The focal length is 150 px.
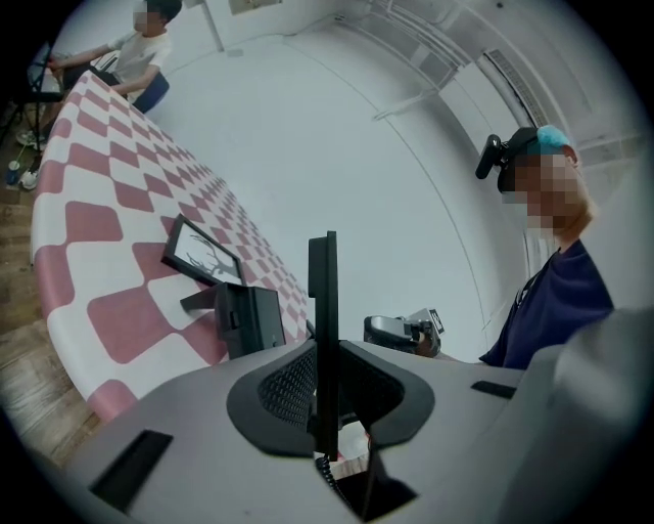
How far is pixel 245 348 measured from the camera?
0.160 metres

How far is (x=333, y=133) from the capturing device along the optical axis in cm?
93.9

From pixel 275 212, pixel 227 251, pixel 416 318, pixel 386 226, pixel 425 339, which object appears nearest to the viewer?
pixel 425 339

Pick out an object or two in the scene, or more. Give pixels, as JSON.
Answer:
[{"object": "handset", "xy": [323, 298]}]

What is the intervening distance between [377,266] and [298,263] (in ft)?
1.793

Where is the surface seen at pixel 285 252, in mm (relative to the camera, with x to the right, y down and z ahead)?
(-260, -72, 987)

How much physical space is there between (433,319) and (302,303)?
610mm

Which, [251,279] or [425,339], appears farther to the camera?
[251,279]

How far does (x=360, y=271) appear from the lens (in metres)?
1.049

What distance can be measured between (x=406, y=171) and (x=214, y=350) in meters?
1.425

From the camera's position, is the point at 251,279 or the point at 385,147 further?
the point at 385,147

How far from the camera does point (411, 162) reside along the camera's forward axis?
3.335ft

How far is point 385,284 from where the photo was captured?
1077mm

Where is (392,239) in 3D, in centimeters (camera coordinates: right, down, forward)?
(48.6, -16.9, 105.3)

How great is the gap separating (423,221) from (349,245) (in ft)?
2.087

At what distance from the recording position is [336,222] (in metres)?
1.003

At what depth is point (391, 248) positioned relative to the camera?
3.470 feet

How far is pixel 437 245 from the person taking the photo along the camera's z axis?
3.603ft
